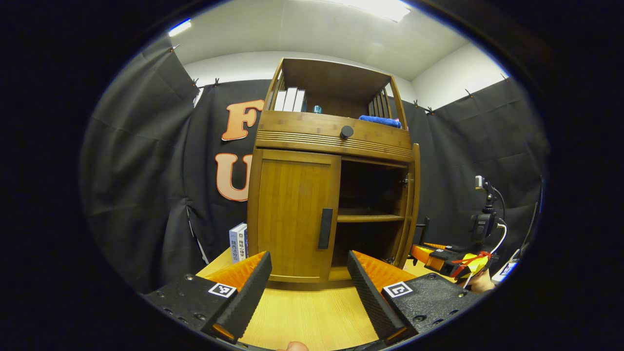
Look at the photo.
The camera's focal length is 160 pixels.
Query: How far is the blue cloth at pixel 380,121 from where the picture was taken?
(A) 54.3 cm (B) 91.8 cm (C) 32.2 cm (D) 19.0 cm
Result: (A)
Query: How far from the camera would you say the drawer knob at pixel 346,131 is?
(A) 23.6 cm (B) 45.4 cm (C) 6.4 cm (D) 12.3 cm
Result: (B)
Query: What's the distance to the surface at 271,274 from the camera position?
(A) 71.0 cm (B) 43.8 cm (C) 115.1 cm (D) 27.0 cm
Result: (B)
